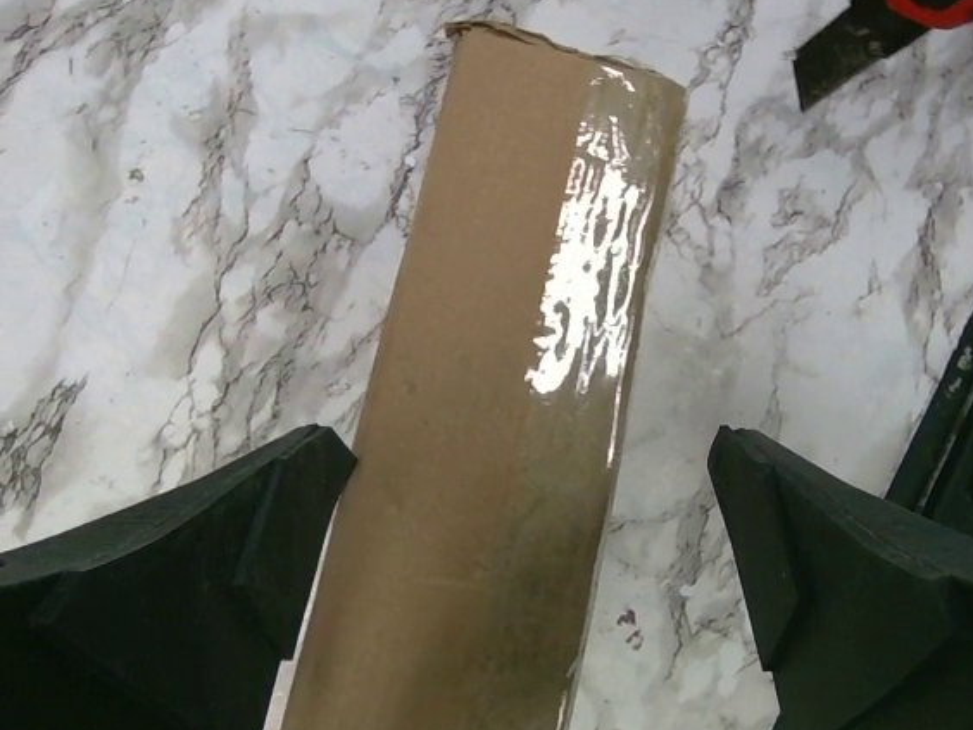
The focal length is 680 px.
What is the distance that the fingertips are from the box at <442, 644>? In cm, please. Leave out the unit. 4.8
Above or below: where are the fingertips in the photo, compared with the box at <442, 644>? above
